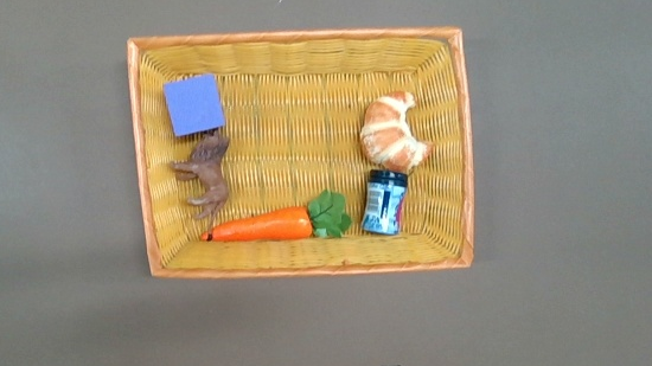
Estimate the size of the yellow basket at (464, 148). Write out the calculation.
Real size: about 39.5 cm
Edge pixels: (136, 159), (472, 147)
Size in the image = sqrt((472 - 136)^2 + (159 - 147)^2) = 336 px
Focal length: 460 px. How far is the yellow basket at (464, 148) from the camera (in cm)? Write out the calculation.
Distance = focal length * real size / size in the image = 460 * 39.5 / 336 = 54.1 cm
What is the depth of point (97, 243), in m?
0.60
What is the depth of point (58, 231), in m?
0.60
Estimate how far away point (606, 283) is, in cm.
61.2
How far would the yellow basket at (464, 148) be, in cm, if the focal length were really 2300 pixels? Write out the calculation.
Distance = focal length * real size / size in the image = 2300 * 39.5 / 336 = 270.4 cm
